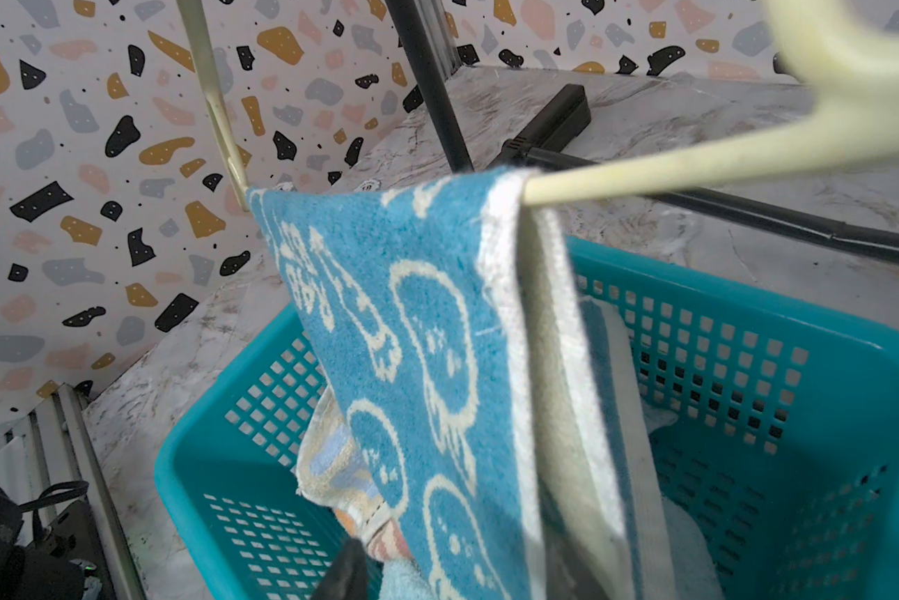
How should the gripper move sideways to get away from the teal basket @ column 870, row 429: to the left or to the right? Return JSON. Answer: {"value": "left"}
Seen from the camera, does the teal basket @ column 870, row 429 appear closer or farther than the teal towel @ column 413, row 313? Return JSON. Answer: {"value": "farther"}
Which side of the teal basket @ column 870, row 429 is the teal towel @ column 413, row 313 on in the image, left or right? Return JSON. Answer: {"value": "left"}
